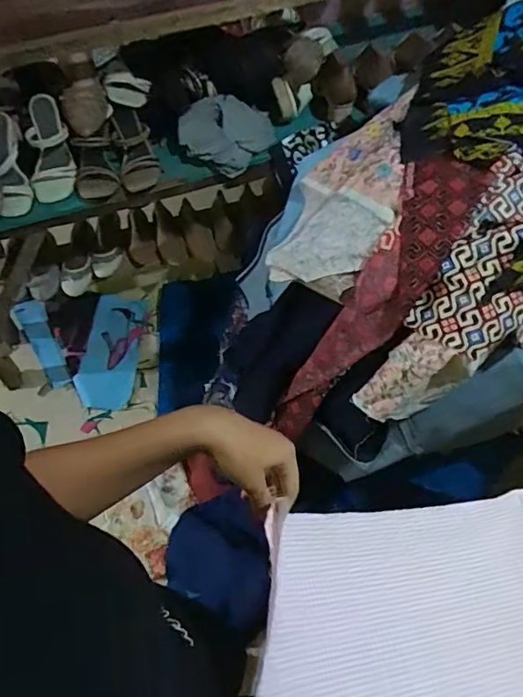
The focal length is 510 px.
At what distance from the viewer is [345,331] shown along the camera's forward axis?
807 millimetres

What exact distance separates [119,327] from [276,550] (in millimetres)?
1376

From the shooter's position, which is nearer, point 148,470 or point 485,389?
point 148,470

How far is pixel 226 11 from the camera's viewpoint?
1020 millimetres

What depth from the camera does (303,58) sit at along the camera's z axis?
3.598ft

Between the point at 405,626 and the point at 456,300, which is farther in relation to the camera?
the point at 456,300

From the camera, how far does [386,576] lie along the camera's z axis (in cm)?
56.2

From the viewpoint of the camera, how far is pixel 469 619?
0.594 metres

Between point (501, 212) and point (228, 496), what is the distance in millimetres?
916

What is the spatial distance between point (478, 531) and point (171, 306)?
1251mm

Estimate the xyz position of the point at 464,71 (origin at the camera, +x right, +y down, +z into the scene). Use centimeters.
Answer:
(33.7, -45.9, 84.8)

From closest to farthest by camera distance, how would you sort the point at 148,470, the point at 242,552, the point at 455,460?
1. the point at 148,470
2. the point at 455,460
3. the point at 242,552

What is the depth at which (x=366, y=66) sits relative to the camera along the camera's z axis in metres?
1.214

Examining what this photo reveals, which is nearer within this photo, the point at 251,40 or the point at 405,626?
the point at 405,626

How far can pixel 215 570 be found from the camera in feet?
3.917

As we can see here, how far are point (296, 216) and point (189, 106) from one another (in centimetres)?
39.9

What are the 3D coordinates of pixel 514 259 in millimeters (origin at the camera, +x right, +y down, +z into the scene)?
(344, -121, 694)

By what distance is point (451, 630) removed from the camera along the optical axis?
0.589m

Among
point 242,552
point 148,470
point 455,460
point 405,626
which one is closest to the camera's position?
point 148,470

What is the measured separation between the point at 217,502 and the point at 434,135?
95.8 centimetres

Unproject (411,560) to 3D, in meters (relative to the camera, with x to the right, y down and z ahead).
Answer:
(0.168, 0.238, 0.574)

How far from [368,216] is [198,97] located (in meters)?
0.623

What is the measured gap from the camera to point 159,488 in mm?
1354
